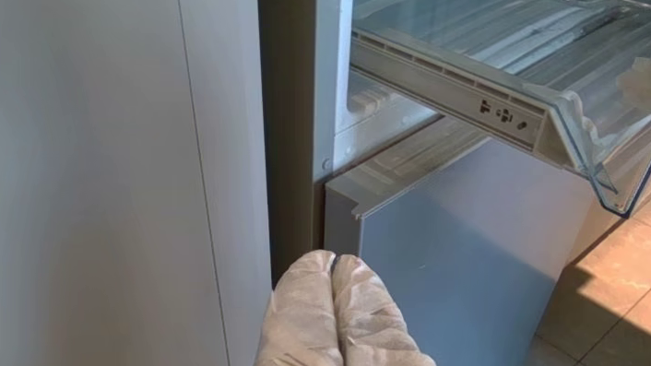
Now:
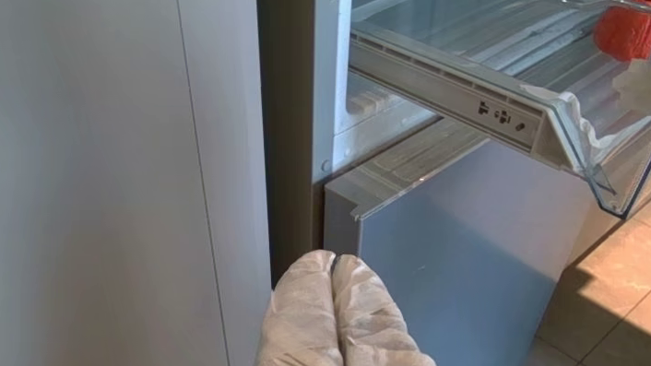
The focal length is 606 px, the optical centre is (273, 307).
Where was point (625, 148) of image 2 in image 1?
[627, 147]
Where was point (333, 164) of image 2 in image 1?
[334, 163]
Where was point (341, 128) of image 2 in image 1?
[342, 127]
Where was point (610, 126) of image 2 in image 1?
[613, 125]
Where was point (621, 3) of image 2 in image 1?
[624, 1]
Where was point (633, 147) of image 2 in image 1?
[635, 146]
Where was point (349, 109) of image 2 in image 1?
[350, 107]
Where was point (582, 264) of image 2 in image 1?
[581, 263]
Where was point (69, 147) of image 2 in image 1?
[69, 146]
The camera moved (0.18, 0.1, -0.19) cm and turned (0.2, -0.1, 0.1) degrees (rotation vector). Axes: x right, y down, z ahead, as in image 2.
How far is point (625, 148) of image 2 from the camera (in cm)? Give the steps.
In image 1: (627, 147)
Lens distortion: small
Corrected for the turn = (627, 147) rotated by (-0.2, 0.1, -0.1) degrees = (628, 148)
Parallax in x = 628 - 625 = 3 px, too small to triangulate
Depth ≈ 45.6 cm
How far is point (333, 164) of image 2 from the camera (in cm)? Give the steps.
In image 1: (334, 163)
Lens distortion: small
Corrected for the turn = (334, 163) rotated by (-0.2, 0.1, -0.1) degrees = (335, 165)
Parallax in x = 335 - 333 = 2 px, too small to triangulate
Depth ≈ 55.9 cm
